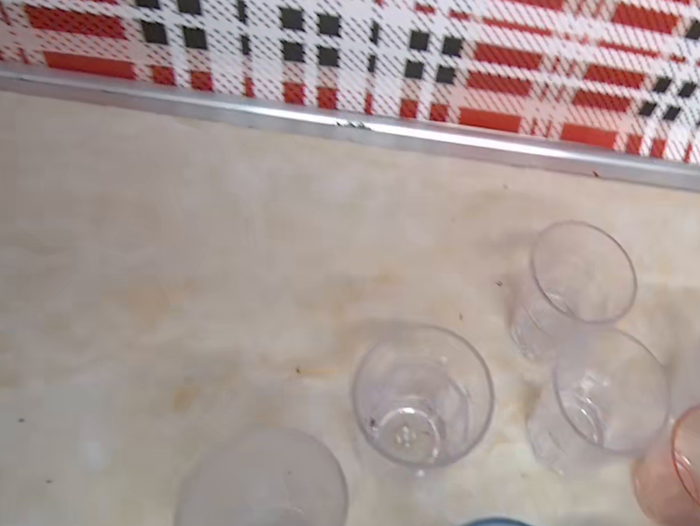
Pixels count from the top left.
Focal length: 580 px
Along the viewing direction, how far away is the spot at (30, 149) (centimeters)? Roughly 54.0 centimeters.
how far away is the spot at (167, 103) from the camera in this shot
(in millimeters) About 581 millimeters from the camera.
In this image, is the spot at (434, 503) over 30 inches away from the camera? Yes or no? no
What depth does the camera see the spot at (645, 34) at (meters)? The camera is 0.509 meters from the spot at (645, 34).
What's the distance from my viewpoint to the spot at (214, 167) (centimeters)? Maybe 54.3 centimeters.
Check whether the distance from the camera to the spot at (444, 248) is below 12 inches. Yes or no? no
